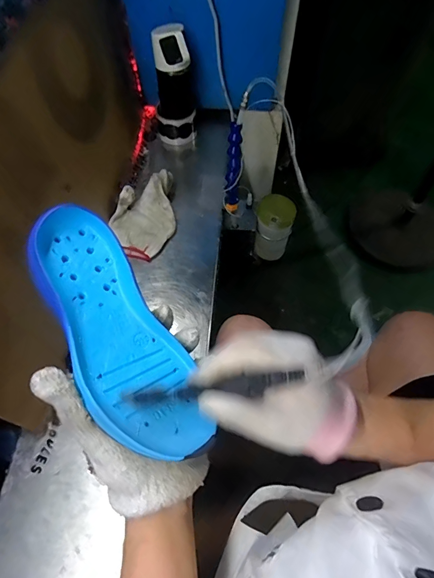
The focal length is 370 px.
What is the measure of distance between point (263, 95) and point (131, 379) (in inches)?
19.82

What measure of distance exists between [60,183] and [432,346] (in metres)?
0.594

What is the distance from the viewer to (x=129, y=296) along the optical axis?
1.057ft

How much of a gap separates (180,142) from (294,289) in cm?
72.0

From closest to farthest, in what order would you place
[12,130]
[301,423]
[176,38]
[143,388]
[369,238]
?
[301,423] → [143,388] → [12,130] → [176,38] → [369,238]

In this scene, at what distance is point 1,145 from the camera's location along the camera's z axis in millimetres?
385

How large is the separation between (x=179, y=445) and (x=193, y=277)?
0.358 m

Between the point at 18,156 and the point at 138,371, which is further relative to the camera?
the point at 18,156

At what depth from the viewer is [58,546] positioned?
42.3 cm

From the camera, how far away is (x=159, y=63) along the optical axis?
0.649m

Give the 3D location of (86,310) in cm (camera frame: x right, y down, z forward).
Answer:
(-11.1, 1.9, 31.5)

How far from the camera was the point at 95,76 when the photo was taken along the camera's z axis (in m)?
0.579

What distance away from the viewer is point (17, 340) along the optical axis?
0.432 m

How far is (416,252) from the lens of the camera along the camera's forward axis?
4.849 ft

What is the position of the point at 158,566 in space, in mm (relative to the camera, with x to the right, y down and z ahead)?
(-44, 208, 277)

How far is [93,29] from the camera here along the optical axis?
0.567 m

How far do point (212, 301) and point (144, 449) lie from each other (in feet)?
1.096

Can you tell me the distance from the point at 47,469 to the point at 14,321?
19.3cm

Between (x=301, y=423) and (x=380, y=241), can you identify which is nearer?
(x=301, y=423)

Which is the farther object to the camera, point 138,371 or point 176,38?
point 176,38

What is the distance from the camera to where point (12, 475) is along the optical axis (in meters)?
0.462

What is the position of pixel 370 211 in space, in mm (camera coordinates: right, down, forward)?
(602, -306, 1453)

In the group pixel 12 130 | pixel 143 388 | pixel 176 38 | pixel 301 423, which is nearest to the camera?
pixel 301 423
